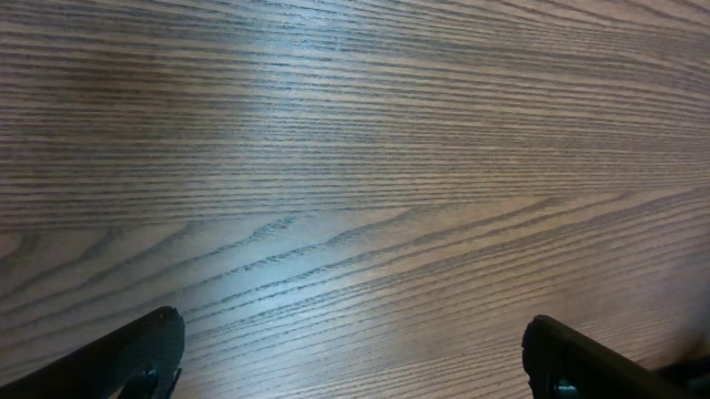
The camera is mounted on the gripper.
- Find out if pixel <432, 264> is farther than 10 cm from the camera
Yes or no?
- yes
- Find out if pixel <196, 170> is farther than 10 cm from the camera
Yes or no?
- yes
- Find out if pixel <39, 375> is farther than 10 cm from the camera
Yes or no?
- no
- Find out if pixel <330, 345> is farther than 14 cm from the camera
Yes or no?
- yes
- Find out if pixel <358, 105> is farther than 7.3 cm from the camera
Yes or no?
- yes
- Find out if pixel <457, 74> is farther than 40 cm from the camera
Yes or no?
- no
